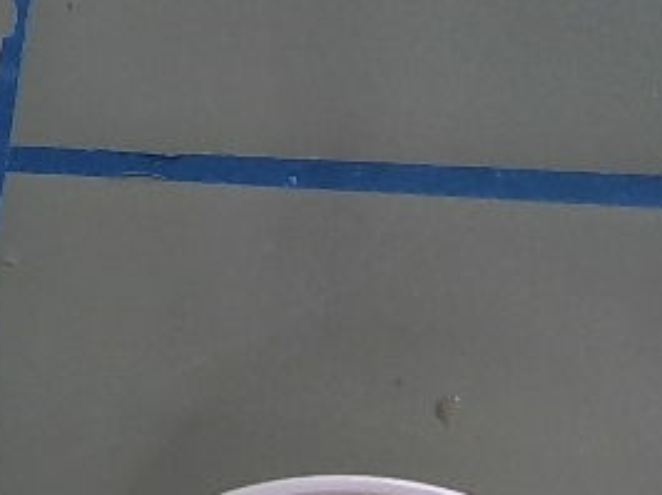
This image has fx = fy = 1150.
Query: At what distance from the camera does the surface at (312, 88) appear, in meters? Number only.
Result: 0.390
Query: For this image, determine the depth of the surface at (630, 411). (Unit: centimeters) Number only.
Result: 34.9
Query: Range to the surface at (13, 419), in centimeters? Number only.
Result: 39.8
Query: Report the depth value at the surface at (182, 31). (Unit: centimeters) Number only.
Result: 40.6
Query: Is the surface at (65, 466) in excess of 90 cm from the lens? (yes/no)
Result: No
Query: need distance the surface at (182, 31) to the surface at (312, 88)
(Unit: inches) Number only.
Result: 2.1
